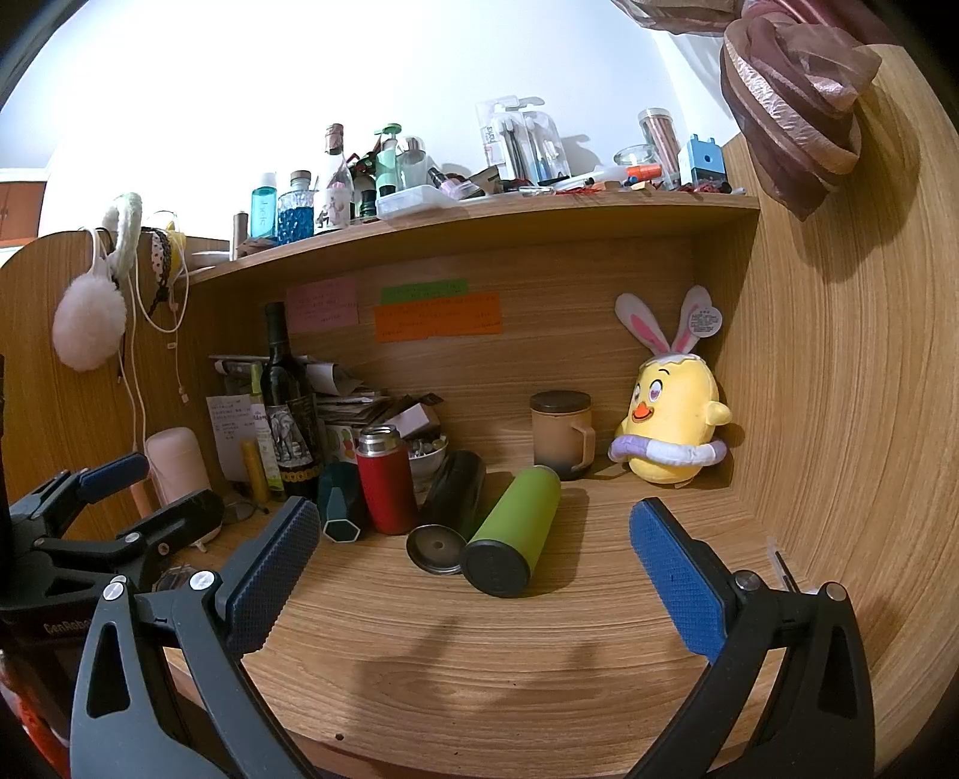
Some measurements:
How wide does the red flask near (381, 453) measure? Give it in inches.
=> For the red flask near (381, 453), the width is 2.4 in.
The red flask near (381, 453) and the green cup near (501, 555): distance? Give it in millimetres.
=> The red flask near (381, 453) and the green cup near (501, 555) sit about 181 mm from each other.
